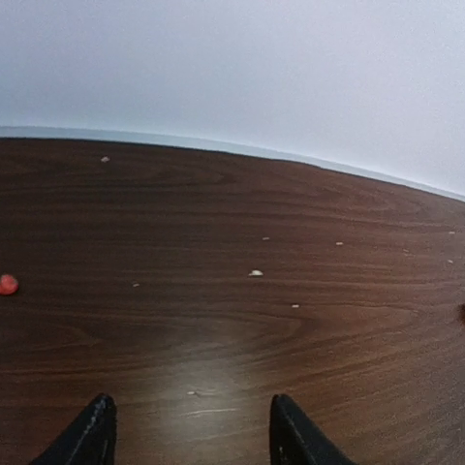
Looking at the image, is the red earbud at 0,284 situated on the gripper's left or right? left
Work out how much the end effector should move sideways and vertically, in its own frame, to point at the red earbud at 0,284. left 0.169 m, then down 0.051 m
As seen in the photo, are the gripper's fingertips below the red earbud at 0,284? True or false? true
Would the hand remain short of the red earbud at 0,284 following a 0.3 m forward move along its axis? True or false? false
